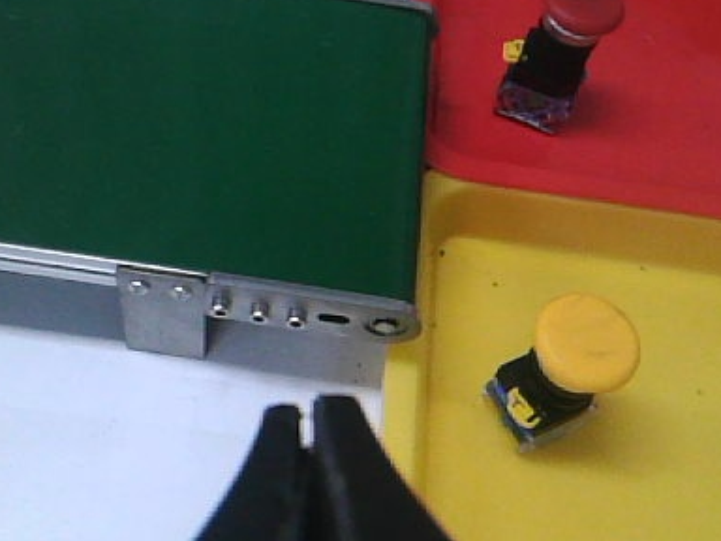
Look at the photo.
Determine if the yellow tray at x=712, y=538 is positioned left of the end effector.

no

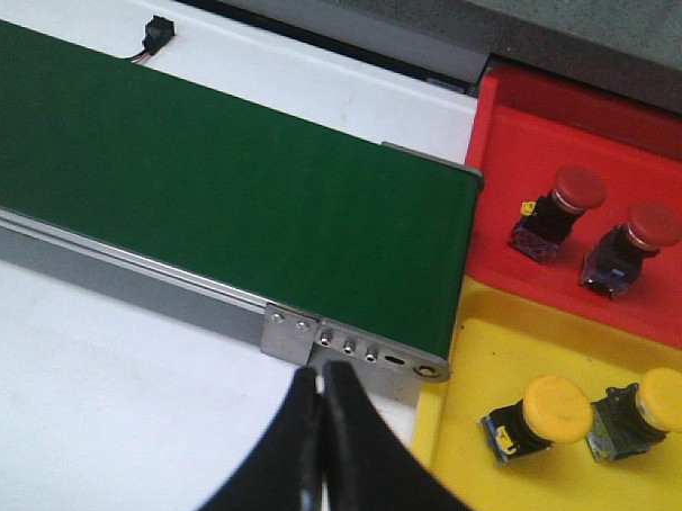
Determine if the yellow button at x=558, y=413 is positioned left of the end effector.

no

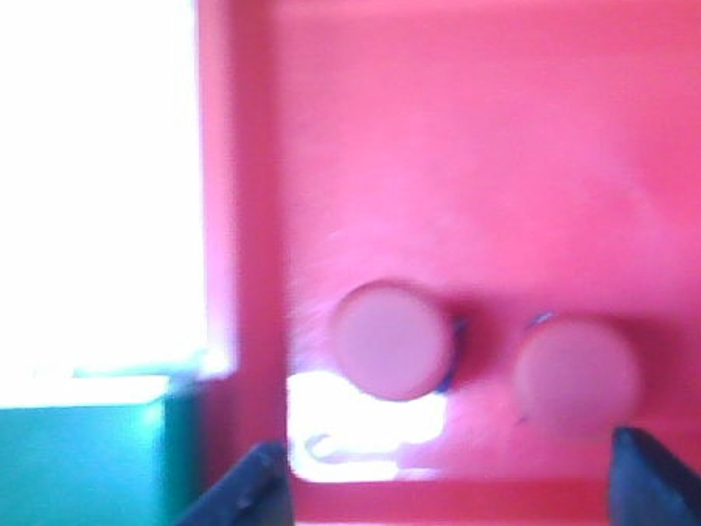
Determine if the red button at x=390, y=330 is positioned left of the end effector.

yes

